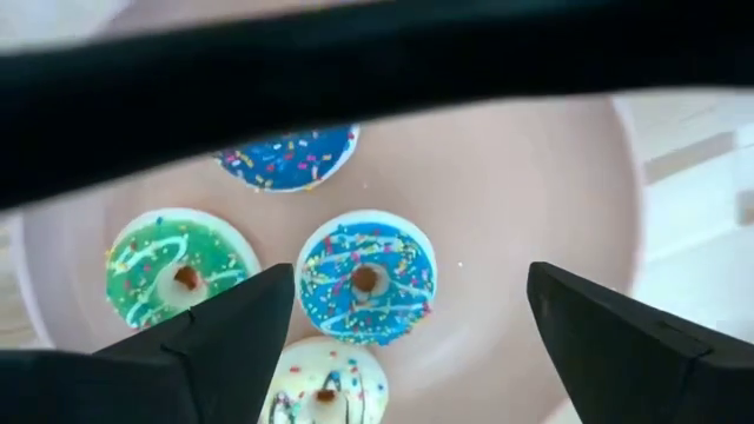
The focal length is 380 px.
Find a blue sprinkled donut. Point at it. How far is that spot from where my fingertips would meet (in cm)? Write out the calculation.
Where the fingertips would meet: pixel (415, 282), depth ≈ 11.0 cm
Blue sprinkled donut: pixel (370, 246), depth ≈ 12.3 cm
Forward = object depth − fingertip depth = 12.3 − 11.0 = 1.3 cm
Right of the fingertips ≈ -1.3 cm
Down from the fingertips ≈ -0.9 cm
Straight-line distance = √(forward² + right² + down²) = √(1.3² + (-1.3)² + (-0.9)²) = 2.0 cm
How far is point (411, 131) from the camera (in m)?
0.130
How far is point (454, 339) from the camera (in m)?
0.157
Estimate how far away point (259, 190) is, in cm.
13.0
